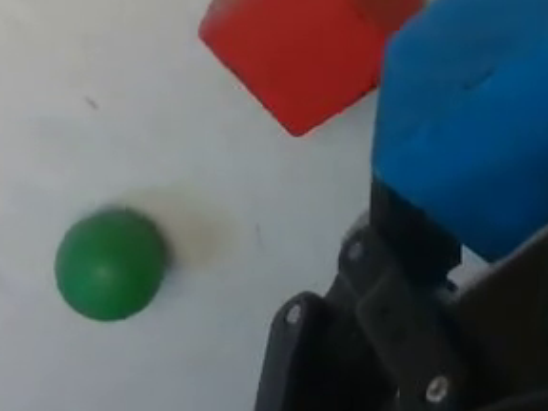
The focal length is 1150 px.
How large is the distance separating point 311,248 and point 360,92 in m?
0.122

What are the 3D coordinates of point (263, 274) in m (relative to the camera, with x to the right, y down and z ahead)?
(-0.004, 0.029, 0.488)

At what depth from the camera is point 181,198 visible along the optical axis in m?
0.471

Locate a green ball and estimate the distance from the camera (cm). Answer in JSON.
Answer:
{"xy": [109, 265], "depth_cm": 45.1}

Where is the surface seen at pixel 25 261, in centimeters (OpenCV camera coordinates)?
(-10.6, 2.4, 50.9)

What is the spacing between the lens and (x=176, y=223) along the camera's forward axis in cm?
48.0

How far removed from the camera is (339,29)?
352 millimetres

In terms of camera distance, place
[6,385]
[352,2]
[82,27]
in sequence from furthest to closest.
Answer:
[6,385], [82,27], [352,2]

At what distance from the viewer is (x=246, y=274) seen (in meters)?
0.490

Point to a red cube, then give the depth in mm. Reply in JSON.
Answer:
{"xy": [311, 8], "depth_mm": 349}

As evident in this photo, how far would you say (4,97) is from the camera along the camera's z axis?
17.97 inches

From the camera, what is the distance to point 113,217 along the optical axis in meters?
0.465

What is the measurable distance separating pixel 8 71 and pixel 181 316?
0.433 feet

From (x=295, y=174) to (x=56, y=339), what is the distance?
0.155 m

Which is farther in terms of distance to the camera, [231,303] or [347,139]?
[231,303]

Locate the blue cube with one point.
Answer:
(495, 113)

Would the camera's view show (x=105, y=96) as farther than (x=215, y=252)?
No

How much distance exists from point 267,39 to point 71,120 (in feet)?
0.411

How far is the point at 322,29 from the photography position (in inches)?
13.91

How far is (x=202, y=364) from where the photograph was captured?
529mm
